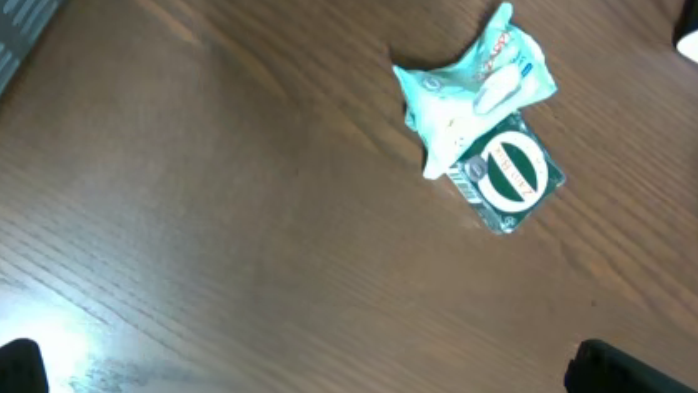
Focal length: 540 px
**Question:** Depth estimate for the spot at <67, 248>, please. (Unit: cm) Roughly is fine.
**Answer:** About 32 cm.

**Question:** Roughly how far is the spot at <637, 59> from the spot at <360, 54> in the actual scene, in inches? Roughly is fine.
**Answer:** Somewhere around 9 in.

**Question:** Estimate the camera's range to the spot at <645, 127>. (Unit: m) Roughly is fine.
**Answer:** It's 0.45 m away.

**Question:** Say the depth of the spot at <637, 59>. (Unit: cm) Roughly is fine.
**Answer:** The depth is 45 cm.

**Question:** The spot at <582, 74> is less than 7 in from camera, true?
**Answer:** no

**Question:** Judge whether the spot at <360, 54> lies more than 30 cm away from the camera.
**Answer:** yes

